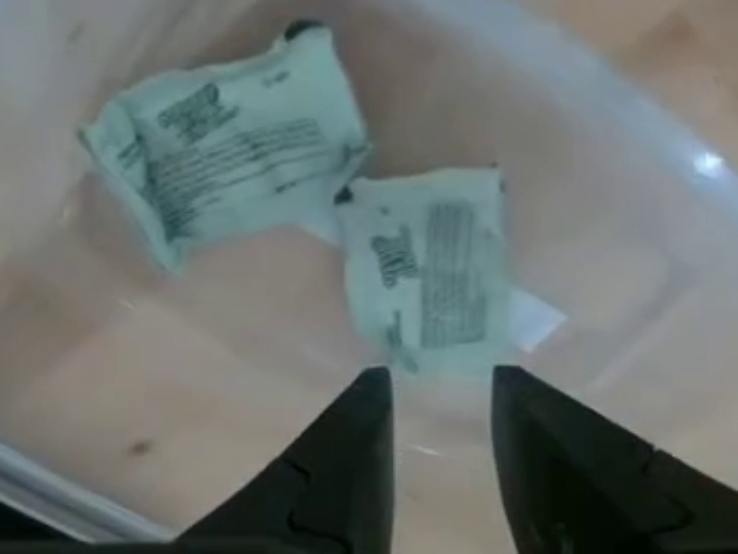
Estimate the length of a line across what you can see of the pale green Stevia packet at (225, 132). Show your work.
Physical span ~ 2.9 cm
Endpoints: (198, 68), (266, 228)
Apparent span = sqrt((266 - 198)**2 + (228 - 68)**2) = 174 px
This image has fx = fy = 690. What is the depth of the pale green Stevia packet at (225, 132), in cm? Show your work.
Depth = focal length * physical span / apparent span = 690 * 2.9 / 174 = 11.5 cm
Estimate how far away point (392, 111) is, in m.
0.115
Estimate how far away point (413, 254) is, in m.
0.124
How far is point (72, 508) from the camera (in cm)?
15.7
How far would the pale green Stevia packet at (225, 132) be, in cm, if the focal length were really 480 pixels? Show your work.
Depth = focal length * physical span / apparent span = 480 * 2.9 / 174 = 8.0 cm
